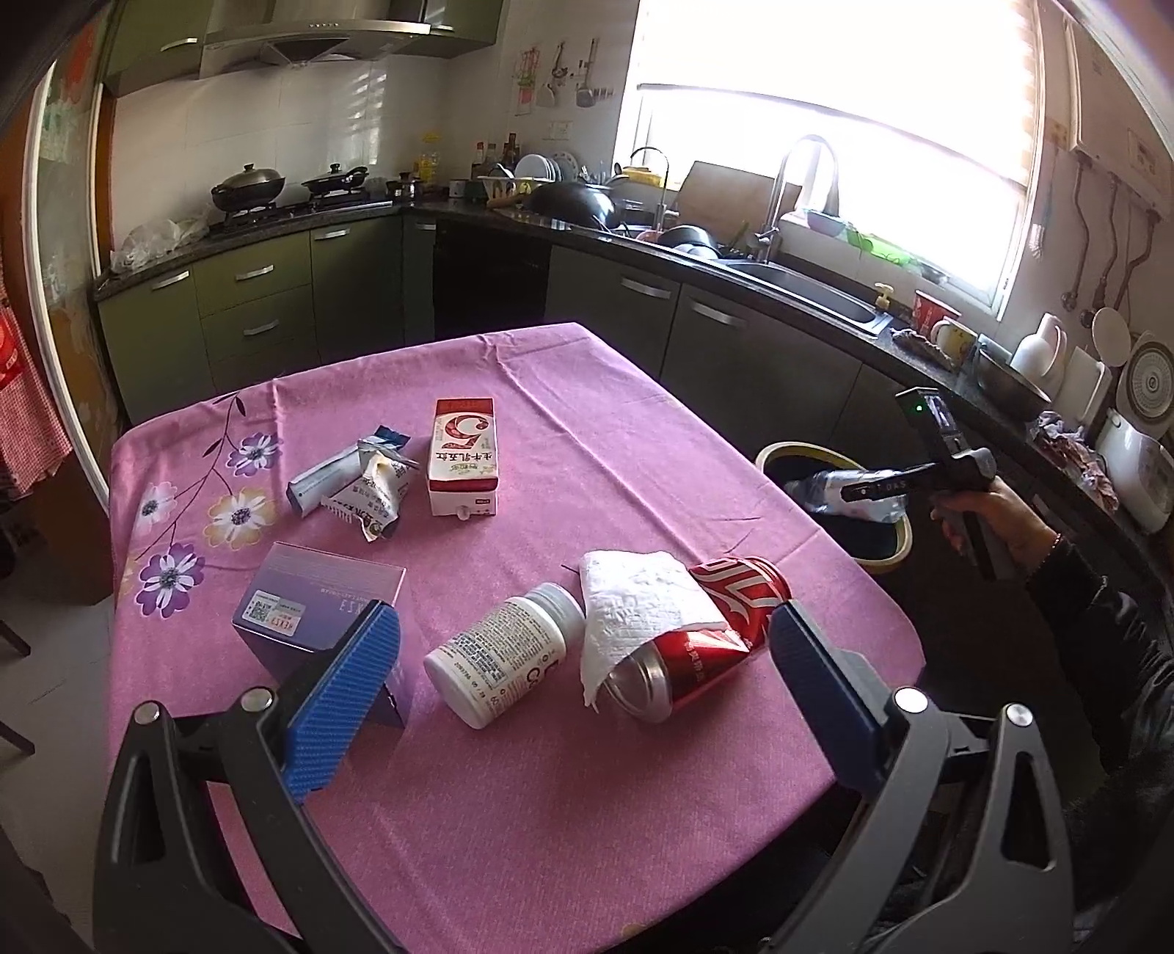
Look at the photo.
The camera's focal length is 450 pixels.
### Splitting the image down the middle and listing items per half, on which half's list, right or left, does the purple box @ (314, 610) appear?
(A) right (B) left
B

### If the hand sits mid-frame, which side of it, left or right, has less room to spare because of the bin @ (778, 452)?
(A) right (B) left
A

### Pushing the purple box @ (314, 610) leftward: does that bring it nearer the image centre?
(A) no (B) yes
A

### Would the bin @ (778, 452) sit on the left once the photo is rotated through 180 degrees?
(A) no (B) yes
B

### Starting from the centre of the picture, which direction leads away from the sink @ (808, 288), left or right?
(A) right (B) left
B

